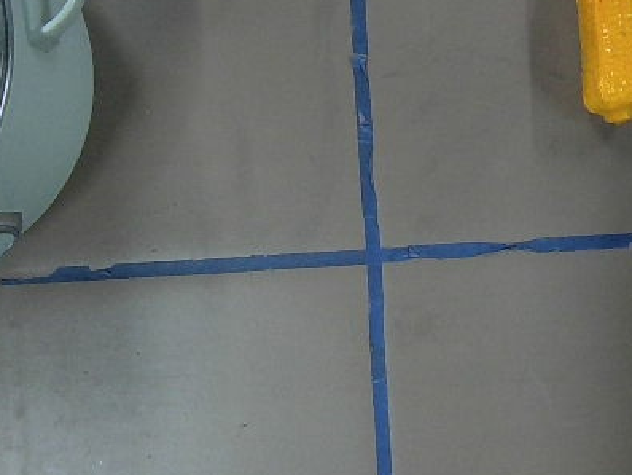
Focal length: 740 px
Tell me the distance from the viewpoint to the spot at pixel 212,346.
Answer: 0.50 m.
camera to the spot at pixel 163,389 distance pls
Answer: 0.50 m.
The spot at pixel 295,282 is how far from the spot at pixel 620,198?
Answer: 0.23 m.
Is the spot at pixel 620,198 less than 0.31 m from the camera?
Answer: No.
What's the depth of the spot at pixel 148,219 in this frame?
Answer: 0.50 m.
